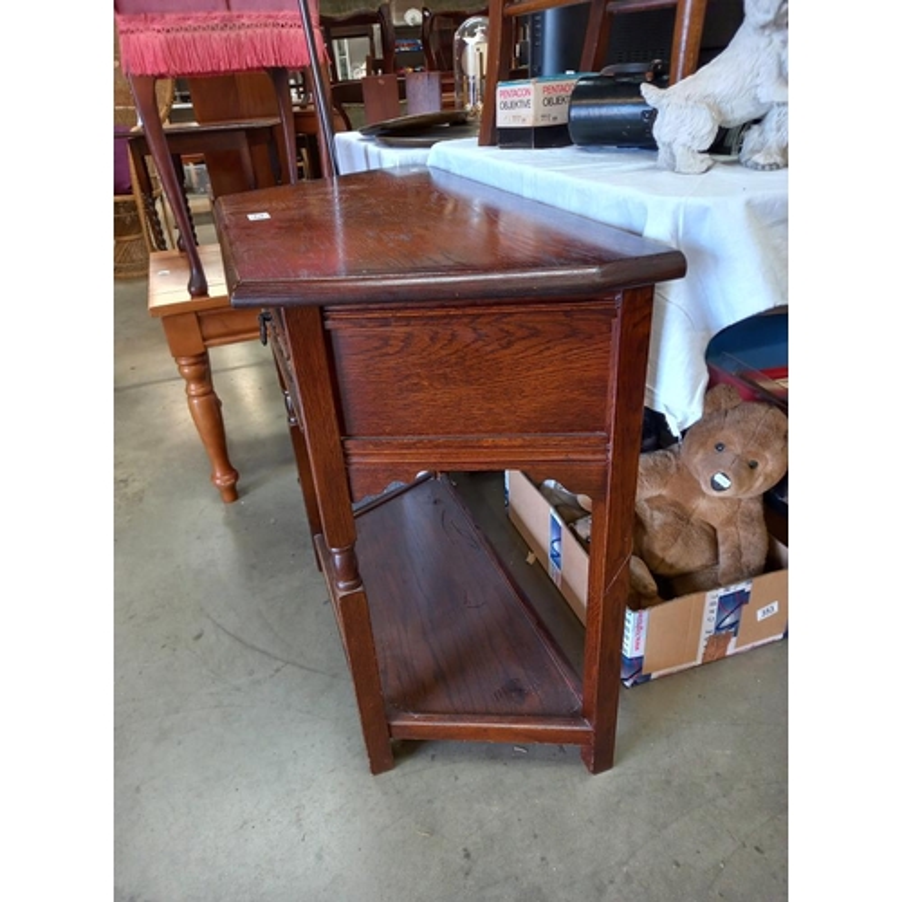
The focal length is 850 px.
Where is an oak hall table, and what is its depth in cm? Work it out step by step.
Location: (432, 401)
Endpoints: (410, 168), (513, 742)
Apparent span = sqrt((513 - 410)^2 + (742 - 168)^2) = 583 px
Physical span: about 69.6 cm
Depth = focal length * physical span / apparent span = 850 * 69.6 / 583 = 101.5 cm
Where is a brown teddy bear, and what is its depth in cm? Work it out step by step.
Location: (708, 498)
Endpoints: (646, 607), (756, 401)
Apparent span = sqrt((756 - 646)^2 + (607 - 401)^2) = 234 px
Physical span: about 39.6 cm
Depth = focal length * physical span / apparent span = 850 * 39.6 / 234 = 143.8 cm
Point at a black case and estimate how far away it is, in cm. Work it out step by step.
Location: (616, 107)
Endpoints: (572, 141), (662, 69)
Apparent span = sqrt((662 - 572)^2 + (141 - 69)^2) = 115 px
Physical span: about 16.7 cm
Depth = focal length * physical span / apparent span = 850 * 16.7 / 115 = 123.4 cm
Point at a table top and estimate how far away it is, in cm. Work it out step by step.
Location: (419, 246)
Endpoints: (220, 235), (682, 257)
Apparent span = sqrt((682 - 220)^2 + (257 - 235)^2) = 463 px
Physical span: about 53.7 cm
Depth = focal length * physical span / apparent span = 850 * 53.7 / 463 = 98.6 cm
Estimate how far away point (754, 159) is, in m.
1.04
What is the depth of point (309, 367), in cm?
95.8
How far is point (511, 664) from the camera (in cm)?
138.6
